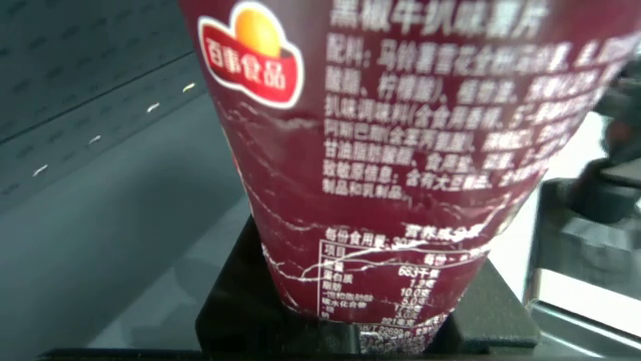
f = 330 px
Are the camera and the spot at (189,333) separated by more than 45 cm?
no

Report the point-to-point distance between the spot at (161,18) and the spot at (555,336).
roughly 56.1 cm

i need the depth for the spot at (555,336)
That's 38.6 cm.

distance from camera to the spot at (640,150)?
About 39.0 cm from the camera.

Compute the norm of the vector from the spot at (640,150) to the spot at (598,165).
I'd say 4.3 cm.

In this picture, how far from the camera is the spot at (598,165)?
Close to 42.4 cm.

